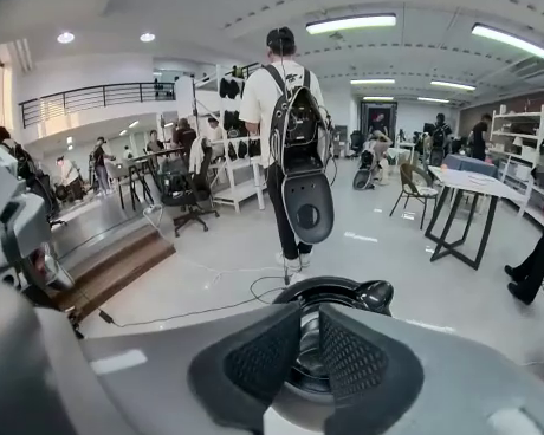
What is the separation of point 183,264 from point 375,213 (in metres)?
2.332

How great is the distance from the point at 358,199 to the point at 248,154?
1.857 metres

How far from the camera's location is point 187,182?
2.304 m

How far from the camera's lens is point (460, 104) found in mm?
3008

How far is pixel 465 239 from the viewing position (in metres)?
1.163

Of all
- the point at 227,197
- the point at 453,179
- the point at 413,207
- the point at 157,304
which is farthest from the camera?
the point at 227,197

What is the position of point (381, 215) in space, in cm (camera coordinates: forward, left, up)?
(200.6, -139.0, 2.4)

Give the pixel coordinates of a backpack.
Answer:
[285,122]

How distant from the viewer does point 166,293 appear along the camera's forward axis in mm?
1428

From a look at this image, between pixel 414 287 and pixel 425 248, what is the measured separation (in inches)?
22.59

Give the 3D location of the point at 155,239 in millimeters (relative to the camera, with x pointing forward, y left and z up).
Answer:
(2060, 1420, -259)

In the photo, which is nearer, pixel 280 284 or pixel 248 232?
pixel 280 284

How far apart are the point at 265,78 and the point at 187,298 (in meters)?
1.632

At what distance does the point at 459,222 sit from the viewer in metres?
1.538

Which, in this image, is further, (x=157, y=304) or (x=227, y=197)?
(x=227, y=197)

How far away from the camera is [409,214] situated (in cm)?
191.1

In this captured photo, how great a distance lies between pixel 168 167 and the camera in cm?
379.1

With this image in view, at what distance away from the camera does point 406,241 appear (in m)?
1.461
